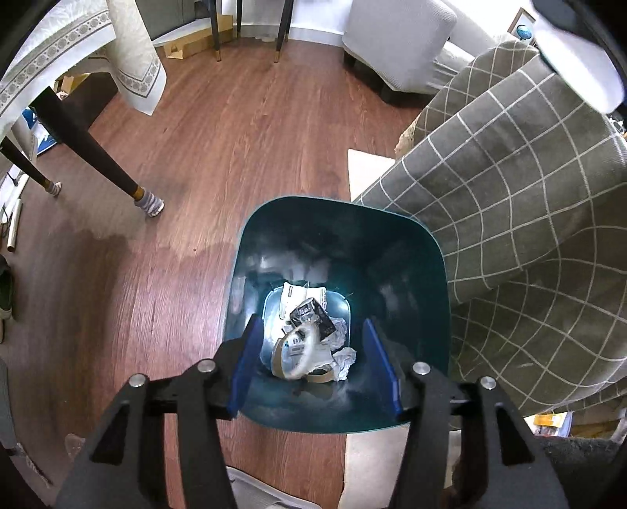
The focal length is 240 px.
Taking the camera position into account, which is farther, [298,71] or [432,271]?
[298,71]

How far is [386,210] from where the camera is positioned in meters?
0.272

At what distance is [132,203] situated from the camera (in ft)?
1.641

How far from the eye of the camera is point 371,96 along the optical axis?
0.838 m

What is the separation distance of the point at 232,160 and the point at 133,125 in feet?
1.630

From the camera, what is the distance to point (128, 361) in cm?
37.3

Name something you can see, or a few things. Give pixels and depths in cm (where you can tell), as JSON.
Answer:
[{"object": "black wrapper", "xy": [314, 315], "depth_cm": 40.3}, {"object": "tape ring", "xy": [302, 352]}, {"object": "dark teal trash bin", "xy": [392, 250], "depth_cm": 31.5}]

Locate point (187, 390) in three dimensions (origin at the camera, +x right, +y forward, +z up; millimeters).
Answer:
(-39, 60, -41)

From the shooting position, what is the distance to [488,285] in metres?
0.183

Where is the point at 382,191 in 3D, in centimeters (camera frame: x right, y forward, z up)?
(8.2, 26.3, 7.8)

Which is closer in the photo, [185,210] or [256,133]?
[185,210]

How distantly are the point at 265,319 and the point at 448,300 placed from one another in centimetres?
34.2

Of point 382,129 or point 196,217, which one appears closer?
point 196,217

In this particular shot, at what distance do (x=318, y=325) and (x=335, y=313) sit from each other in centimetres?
9.0

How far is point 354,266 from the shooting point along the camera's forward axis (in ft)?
1.312

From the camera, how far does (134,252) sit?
46.0 cm

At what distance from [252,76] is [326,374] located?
108.3 centimetres

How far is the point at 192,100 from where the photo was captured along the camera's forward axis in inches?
26.75
